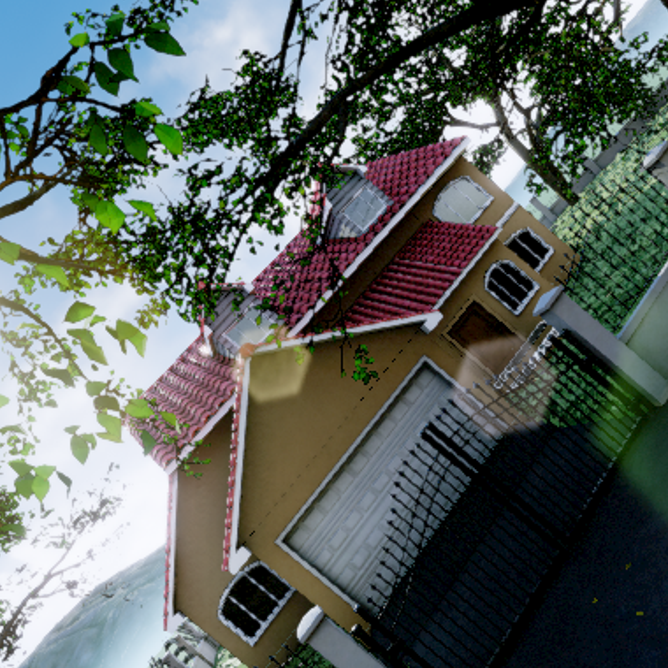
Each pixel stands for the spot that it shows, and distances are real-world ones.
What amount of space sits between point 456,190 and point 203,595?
1612 cm

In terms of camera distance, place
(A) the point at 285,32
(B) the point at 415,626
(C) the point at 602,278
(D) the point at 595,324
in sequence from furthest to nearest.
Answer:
(C) the point at 602,278 > (A) the point at 285,32 > (B) the point at 415,626 > (D) the point at 595,324

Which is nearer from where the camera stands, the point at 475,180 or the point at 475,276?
the point at 475,276

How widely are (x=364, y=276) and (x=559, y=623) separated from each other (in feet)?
46.3

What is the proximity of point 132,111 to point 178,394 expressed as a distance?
59.7ft

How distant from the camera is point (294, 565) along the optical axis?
1109 centimetres

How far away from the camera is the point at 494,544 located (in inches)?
384

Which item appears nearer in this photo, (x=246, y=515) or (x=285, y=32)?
(x=246, y=515)

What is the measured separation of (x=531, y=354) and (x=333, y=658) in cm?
1169

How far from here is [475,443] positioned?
12401mm

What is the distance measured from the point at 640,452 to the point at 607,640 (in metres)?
3.14

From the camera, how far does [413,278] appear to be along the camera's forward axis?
1842cm

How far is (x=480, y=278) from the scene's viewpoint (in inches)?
701

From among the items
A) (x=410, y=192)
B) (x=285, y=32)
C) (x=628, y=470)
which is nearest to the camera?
(x=628, y=470)

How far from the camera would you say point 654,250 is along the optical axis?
13756 millimetres

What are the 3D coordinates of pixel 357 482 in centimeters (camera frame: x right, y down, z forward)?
(54, 321, 1182)

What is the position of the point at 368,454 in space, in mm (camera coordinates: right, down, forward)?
(776, 2644, 12020)

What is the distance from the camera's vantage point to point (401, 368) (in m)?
12.5

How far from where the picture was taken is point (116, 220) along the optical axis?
2.36 metres

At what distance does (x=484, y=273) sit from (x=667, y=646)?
13.8 metres

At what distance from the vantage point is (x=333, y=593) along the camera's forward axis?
434 inches

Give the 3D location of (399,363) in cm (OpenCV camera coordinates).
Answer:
(152, 69, 1257)

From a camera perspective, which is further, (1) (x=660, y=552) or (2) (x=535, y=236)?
(2) (x=535, y=236)
